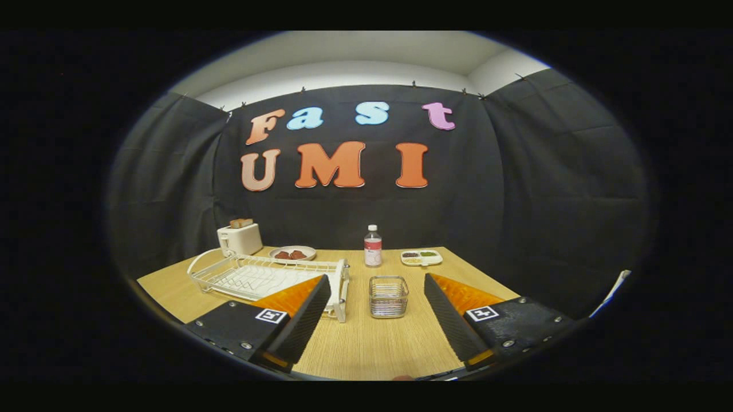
1. For this image, determine the depth of point (259,173). Answer in cm. Tell me briefly.
Roughly 90.6 cm from the viewpoint.
2. Can you tell how far point (282,177) is from the camera (cm)? Tell me briefly.
I'd estimate 90.2 cm.
3. Can you estimate how far point (479,265) is from point (282,177) (cm)? Tell me briefly.
120.3 cm or so.
4. Compute the depth of point (352,219) in camera coordinates. Answer in cm. Tell me briefly.
Roughly 90.0 cm.
5. What's the camera's distance to point (527,229) (cm)? Tell me briefly.
I'd estimate 70.0 cm.
6. quick q: point (499,182) under 150 cm from the cam?
Yes.
7. Camera-to-point (485,222) range (cm)? Tell me briefly.
Close to 87.3 cm.
8. Report the depth value at point (479,265). Answer in cm. Tell me briefly.
Estimated at 88.4 cm.
